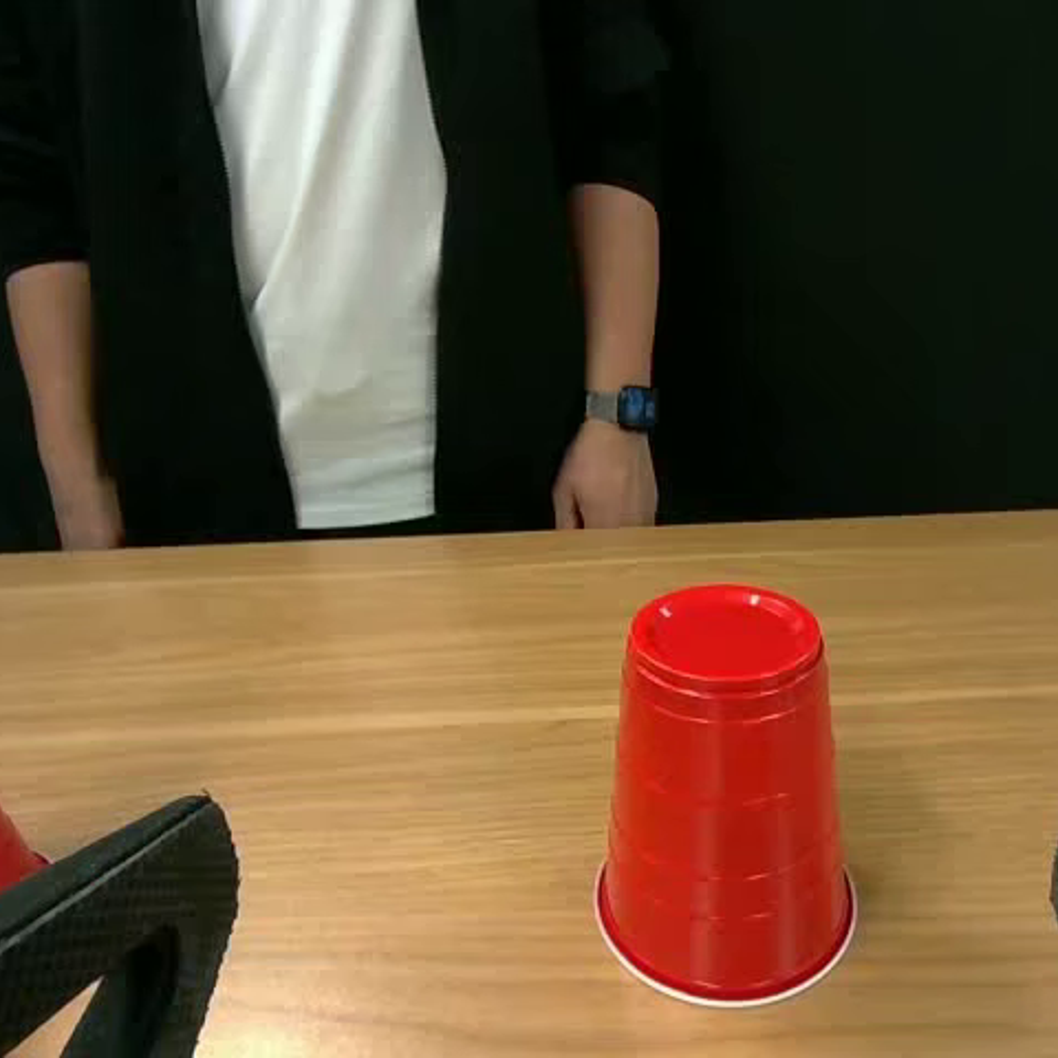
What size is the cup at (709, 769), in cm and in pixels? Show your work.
Real size: about 13.9 cm
Edges: (687, 588), (738, 1006)
Size in the image = sqrt((738 - 687)^2 + (1006 - 588)^2) = 421 px
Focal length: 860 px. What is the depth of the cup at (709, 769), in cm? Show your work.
Distance = focal length * real size / size in the image = 860 * 13.9 / 421 = 28.4 cm
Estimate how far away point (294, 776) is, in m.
0.394
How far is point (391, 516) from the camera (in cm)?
69.4
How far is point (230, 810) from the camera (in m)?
0.375
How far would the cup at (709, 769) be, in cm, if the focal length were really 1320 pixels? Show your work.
Distance = focal length * real size / size in the image = 1320 * 13.9 / 421 = 43.6 cm
